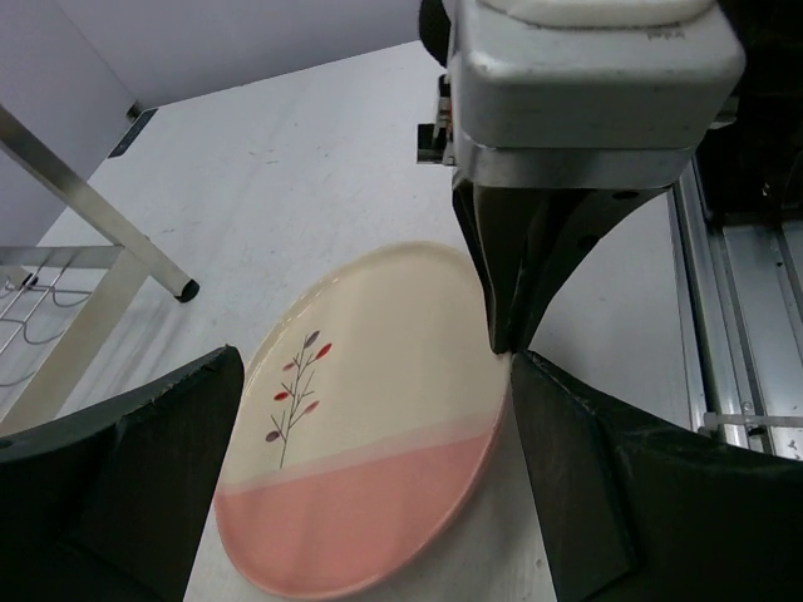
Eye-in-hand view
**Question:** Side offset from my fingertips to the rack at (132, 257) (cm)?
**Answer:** 20.1 cm to the left

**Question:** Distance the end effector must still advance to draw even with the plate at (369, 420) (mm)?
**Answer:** 51 mm

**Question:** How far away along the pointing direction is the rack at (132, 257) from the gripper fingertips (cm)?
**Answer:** 19.1 cm

